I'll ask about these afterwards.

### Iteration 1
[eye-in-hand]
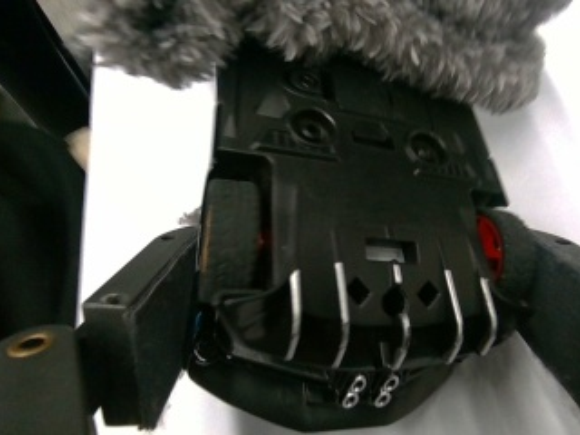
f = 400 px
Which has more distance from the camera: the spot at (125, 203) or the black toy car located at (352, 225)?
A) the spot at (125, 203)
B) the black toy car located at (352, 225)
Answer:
A) the spot at (125, 203)
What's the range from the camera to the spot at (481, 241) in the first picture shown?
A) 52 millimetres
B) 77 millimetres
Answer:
B) 77 millimetres
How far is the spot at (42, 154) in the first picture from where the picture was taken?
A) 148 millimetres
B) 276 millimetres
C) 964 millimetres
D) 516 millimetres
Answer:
B) 276 millimetres

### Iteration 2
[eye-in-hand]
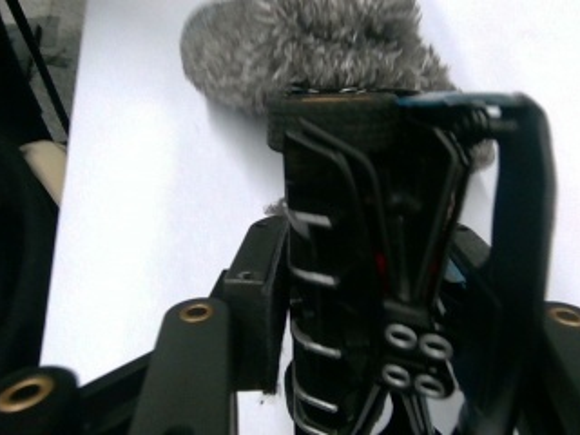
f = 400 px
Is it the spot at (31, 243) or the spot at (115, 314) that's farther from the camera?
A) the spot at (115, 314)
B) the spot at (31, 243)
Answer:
B) the spot at (31, 243)
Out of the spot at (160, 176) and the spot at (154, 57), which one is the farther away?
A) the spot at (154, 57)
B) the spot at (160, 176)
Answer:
A) the spot at (154, 57)
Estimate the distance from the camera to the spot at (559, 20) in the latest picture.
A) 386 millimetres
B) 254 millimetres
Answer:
B) 254 millimetres

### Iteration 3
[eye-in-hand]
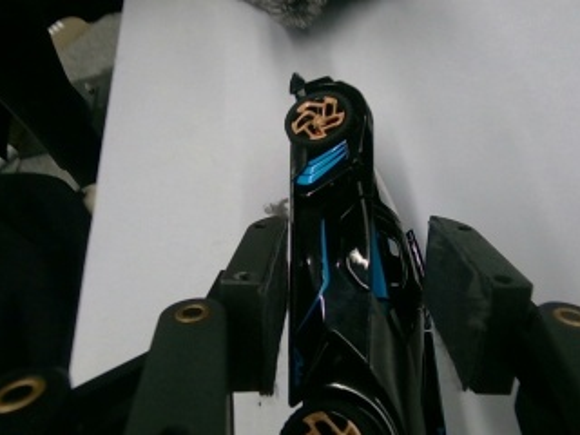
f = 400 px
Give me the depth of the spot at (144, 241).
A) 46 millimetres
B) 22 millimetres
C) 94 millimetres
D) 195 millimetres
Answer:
D) 195 millimetres
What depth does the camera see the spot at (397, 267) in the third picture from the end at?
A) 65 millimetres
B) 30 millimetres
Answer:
A) 65 millimetres
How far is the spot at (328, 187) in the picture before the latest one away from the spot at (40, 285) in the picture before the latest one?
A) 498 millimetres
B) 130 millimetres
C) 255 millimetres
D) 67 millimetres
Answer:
C) 255 millimetres
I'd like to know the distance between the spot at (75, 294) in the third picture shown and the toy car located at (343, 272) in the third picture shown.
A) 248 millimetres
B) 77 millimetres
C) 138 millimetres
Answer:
A) 248 millimetres
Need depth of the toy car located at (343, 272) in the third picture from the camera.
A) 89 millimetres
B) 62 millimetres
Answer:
A) 89 millimetres
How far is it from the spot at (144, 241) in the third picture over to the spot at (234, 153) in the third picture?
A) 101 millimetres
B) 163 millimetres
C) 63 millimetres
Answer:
C) 63 millimetres
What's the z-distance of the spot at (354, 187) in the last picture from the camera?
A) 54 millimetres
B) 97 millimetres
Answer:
B) 97 millimetres
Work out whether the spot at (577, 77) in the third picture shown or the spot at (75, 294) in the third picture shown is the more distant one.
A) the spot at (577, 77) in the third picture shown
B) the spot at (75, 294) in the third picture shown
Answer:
B) the spot at (75, 294) in the third picture shown
